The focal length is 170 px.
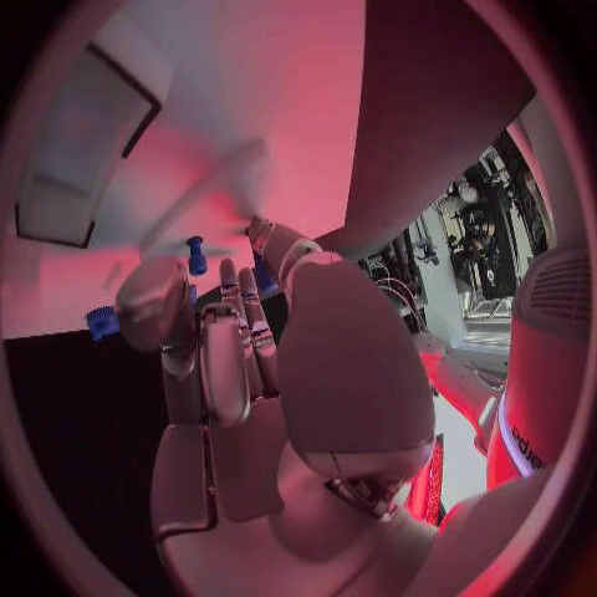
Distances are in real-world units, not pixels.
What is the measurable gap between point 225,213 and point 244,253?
7.3cm

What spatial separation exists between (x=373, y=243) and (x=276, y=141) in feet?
1.32

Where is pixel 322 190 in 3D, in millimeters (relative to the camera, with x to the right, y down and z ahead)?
(23, -72, 129)

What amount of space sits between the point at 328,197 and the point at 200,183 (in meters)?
0.11

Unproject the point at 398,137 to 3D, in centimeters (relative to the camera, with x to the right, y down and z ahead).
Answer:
(7.7, -9.6, 8.9)

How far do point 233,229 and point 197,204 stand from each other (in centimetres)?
4.2

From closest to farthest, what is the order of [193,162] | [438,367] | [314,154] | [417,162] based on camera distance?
1. [193,162]
2. [314,154]
3. [417,162]
4. [438,367]

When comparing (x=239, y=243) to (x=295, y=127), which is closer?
(x=295, y=127)

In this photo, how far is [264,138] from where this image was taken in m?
0.07

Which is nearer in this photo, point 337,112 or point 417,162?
point 337,112

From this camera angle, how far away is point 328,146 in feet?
0.28

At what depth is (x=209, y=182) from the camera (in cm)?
7.5

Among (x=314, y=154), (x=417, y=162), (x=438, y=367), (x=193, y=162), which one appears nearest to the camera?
(x=193, y=162)

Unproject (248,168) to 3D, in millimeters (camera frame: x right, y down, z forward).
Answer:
(-26, -57, 80)

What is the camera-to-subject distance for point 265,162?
8.1cm

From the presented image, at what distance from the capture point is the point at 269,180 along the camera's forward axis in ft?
0.31

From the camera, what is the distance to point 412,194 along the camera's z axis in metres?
0.19

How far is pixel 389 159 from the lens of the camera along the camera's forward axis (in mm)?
115

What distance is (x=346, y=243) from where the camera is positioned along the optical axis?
32.4 cm

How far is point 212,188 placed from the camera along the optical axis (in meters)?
0.08

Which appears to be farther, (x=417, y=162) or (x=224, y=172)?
(x=417, y=162)

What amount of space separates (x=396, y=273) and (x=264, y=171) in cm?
61.4

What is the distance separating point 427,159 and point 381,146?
79 mm
